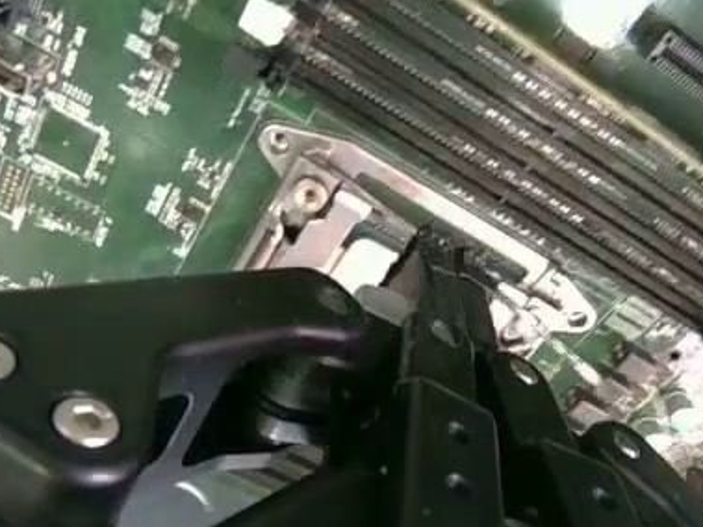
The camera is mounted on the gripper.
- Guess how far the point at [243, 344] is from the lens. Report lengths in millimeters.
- 95 mm
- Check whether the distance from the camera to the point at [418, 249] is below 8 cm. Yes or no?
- no
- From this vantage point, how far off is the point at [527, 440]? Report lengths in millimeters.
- 102 mm
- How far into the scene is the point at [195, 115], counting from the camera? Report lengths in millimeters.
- 184 mm
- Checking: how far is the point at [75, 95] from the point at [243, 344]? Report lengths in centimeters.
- 11.6 cm
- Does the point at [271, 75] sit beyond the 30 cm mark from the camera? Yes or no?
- no
